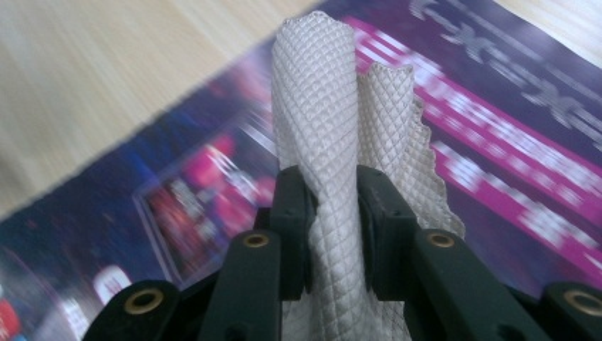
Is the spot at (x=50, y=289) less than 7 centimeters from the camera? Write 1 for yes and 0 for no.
0
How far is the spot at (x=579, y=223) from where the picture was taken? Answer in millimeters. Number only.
111
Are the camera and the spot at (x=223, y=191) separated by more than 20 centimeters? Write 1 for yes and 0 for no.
0
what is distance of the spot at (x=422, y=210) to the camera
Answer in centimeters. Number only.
9.6
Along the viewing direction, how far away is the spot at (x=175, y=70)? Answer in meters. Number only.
0.149
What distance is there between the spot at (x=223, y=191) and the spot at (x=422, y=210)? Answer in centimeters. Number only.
7.0
